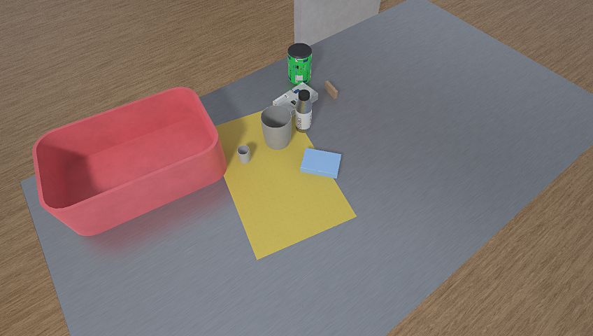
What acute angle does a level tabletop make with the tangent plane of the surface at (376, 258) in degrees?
0
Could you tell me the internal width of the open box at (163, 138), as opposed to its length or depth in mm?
234
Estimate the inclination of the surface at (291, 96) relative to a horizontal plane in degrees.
0
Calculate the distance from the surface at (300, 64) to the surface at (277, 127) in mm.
212
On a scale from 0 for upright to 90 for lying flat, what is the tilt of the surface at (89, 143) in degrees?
0
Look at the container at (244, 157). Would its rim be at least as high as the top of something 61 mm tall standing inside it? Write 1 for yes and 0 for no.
0
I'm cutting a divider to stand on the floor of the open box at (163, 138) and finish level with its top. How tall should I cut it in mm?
116
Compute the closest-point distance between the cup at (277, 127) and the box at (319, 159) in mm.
52
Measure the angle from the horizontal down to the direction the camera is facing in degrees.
56
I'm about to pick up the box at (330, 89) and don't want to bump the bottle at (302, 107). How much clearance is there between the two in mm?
129
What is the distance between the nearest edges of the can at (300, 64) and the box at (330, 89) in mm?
58
